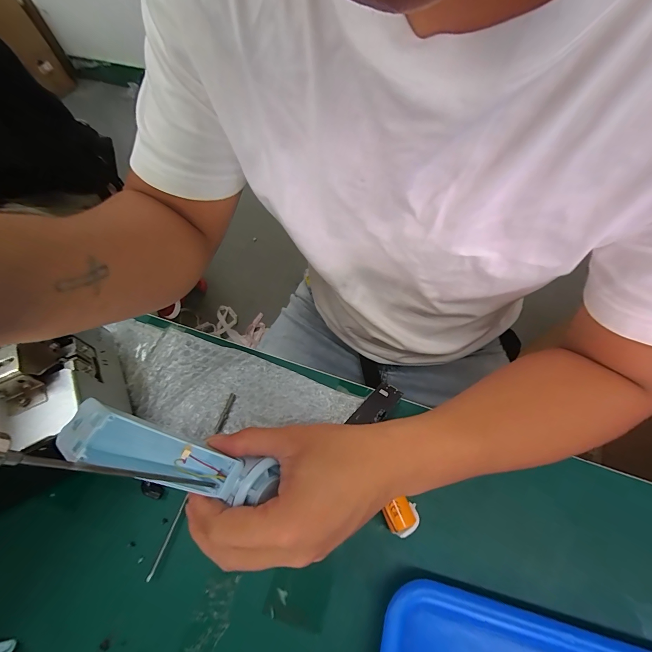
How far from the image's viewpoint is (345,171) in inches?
9.79

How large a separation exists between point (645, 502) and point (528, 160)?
29.6 cm

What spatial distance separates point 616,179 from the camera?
0.169 metres

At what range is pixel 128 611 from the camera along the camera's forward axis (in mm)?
237

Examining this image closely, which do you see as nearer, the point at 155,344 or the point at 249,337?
the point at 155,344

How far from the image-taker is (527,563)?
0.825 ft

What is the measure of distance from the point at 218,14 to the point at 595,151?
0.748 feet

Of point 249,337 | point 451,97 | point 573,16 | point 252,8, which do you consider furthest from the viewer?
point 249,337

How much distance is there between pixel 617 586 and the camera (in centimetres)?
23.9

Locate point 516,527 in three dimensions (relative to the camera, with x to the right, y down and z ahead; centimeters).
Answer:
(15.7, 16.6, 26.2)

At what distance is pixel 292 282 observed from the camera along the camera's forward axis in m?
1.279

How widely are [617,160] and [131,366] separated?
401mm

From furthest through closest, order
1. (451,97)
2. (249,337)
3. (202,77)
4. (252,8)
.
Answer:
(249,337) > (202,77) > (252,8) > (451,97)

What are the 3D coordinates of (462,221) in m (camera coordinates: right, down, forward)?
(0.094, -0.072, 0.220)

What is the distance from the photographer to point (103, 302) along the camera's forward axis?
176mm

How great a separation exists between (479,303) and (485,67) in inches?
8.08

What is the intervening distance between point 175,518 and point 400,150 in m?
0.321

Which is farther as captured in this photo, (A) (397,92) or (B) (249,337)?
(B) (249,337)

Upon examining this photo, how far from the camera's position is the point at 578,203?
185 mm

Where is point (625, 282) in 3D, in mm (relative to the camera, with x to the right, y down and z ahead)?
(199, -29, 211)

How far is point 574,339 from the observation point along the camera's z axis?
0.265m

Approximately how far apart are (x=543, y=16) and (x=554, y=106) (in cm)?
4.1
